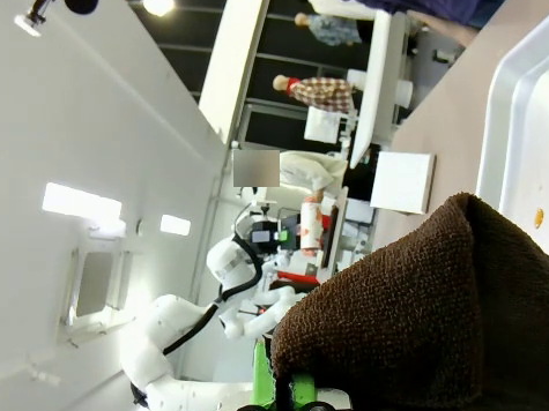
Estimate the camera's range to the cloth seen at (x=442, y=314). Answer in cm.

11.2 centimetres

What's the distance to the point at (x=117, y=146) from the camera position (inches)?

121.8 inches

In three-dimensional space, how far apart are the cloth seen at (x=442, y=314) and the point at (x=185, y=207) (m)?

4.932 metres

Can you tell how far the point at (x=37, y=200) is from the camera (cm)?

224.8 centimetres

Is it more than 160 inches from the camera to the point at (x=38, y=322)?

no

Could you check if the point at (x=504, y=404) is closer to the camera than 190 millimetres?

yes

